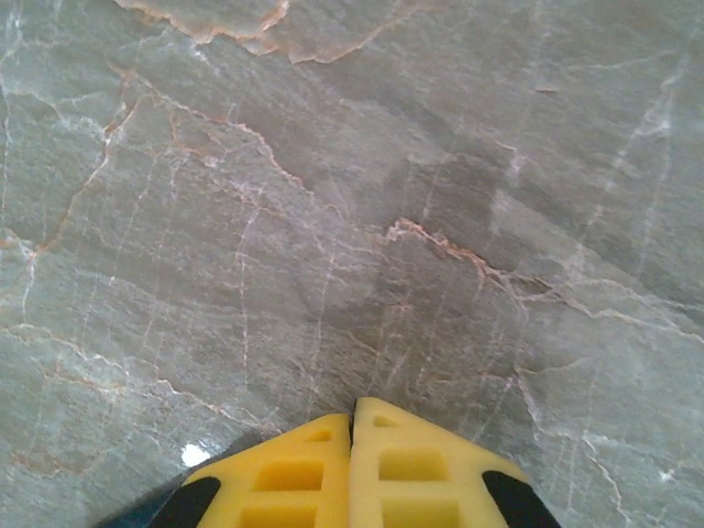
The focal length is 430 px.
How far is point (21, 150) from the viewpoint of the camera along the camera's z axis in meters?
0.103

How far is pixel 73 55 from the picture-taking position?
98 mm

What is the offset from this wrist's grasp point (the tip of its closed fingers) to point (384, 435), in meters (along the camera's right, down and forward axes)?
(0.005, -0.005, -0.018)

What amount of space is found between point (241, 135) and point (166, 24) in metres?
0.030

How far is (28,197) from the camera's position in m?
0.105

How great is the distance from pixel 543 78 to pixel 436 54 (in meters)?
0.021

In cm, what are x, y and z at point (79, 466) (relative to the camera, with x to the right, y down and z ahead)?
(-6.9, 5.2, 11.1)

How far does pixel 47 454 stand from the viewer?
0.112 metres

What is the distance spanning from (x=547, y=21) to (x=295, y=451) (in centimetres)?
9.1

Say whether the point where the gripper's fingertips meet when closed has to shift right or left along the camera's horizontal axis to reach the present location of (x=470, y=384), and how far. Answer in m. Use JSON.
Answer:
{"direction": "right", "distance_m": 0.025}

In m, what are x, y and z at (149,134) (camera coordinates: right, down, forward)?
(-0.045, -0.030, 0.098)

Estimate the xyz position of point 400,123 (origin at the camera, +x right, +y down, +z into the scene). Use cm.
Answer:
(1.1, -2.9, 8.8)

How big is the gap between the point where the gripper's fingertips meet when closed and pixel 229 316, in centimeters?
3.7

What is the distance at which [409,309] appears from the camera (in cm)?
9.2

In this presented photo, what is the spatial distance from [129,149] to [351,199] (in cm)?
5.3

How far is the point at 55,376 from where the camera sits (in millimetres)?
109

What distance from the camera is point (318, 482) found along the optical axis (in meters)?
0.069

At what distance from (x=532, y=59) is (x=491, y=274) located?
1.67 inches

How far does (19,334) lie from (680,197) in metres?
0.153

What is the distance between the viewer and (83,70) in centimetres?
9.8

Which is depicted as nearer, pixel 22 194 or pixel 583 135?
pixel 583 135

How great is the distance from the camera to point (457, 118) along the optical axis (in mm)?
87
